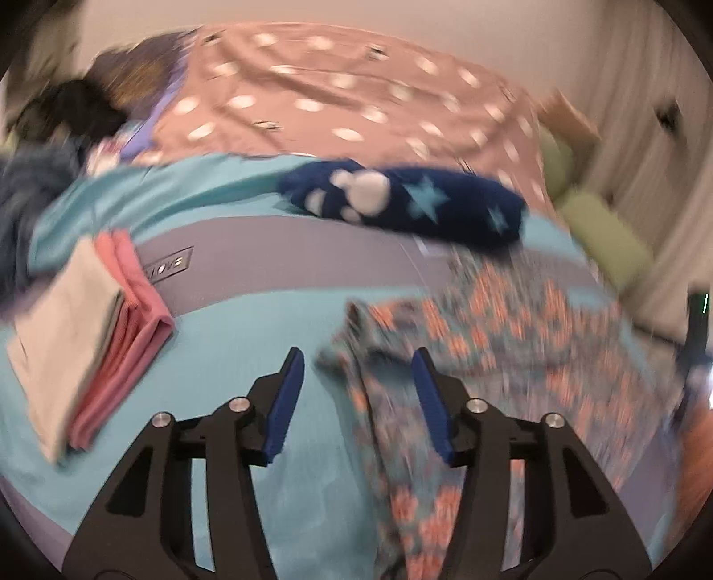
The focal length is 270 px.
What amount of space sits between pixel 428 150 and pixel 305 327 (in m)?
0.71

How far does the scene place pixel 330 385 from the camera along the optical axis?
0.17m

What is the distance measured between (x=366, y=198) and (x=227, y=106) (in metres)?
0.59

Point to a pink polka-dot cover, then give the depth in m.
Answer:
(347, 97), 0.716 m

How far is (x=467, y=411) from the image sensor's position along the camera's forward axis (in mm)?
70

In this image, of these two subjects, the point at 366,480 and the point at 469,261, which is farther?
the point at 469,261

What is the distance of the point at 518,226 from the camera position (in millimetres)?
311

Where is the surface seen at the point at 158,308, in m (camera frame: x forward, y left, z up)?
(0.197, 0.177, -0.023)

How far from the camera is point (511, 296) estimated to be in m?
0.28

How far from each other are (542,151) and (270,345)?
1384mm

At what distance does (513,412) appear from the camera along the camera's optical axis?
177 millimetres

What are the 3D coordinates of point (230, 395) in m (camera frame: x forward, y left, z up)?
(0.162, 0.086, -0.076)

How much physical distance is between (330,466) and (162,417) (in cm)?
10.9

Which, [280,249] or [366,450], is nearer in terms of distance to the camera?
[366,450]

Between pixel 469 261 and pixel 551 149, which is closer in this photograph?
pixel 469 261

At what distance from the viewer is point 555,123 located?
3.051ft

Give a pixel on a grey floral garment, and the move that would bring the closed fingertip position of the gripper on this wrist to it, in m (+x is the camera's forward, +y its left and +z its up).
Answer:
(503, 338), offset (0.105, -0.143, -0.019)

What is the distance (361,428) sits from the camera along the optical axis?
14.4 cm

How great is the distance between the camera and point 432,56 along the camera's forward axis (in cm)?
77.3
